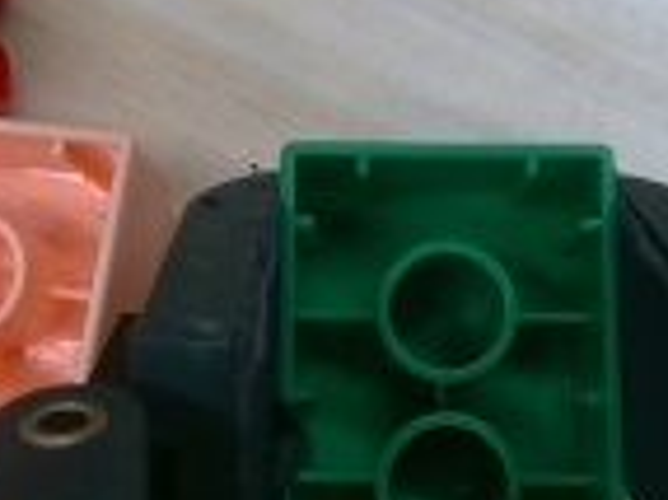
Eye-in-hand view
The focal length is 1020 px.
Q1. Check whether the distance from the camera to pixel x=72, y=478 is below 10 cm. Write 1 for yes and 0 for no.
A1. 1

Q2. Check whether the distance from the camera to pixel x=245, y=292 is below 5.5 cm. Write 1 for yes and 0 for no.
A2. 0

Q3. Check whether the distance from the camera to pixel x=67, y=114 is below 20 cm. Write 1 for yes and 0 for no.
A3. 1

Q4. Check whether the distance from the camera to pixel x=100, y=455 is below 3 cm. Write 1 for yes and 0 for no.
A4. 0

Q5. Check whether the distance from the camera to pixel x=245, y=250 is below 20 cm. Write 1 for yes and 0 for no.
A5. 1

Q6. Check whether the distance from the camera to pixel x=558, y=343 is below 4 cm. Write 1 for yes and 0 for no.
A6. 0

